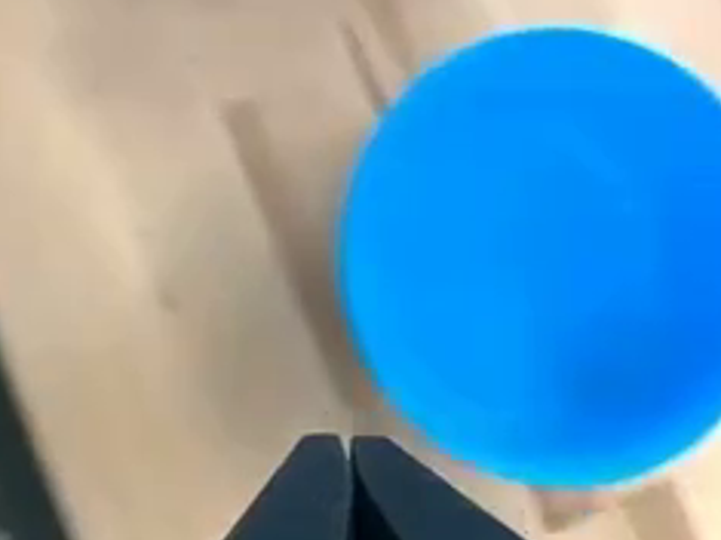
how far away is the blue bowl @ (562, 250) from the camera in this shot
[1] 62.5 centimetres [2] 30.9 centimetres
2

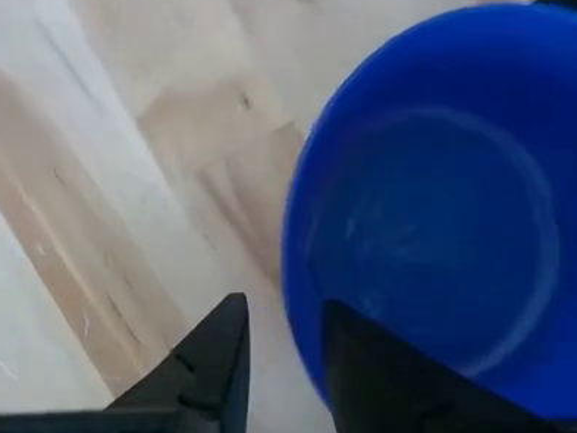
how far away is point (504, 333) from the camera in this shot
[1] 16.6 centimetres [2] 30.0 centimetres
1

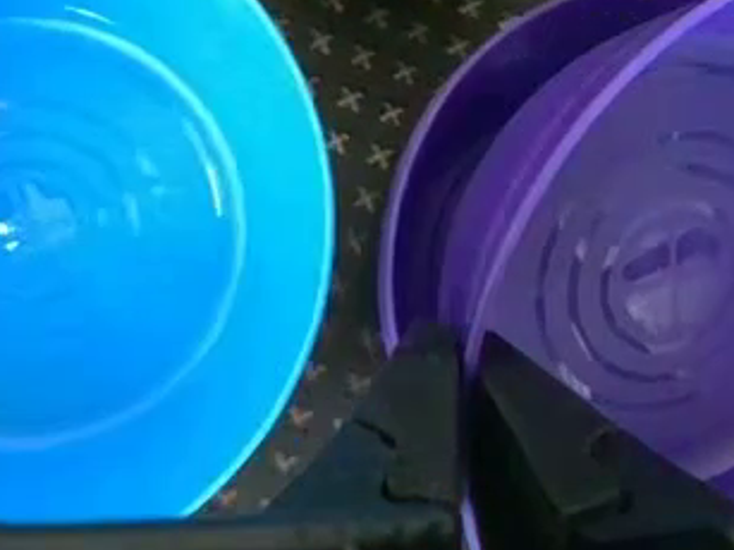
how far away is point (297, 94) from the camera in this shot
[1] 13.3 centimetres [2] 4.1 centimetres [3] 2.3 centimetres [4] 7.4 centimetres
1

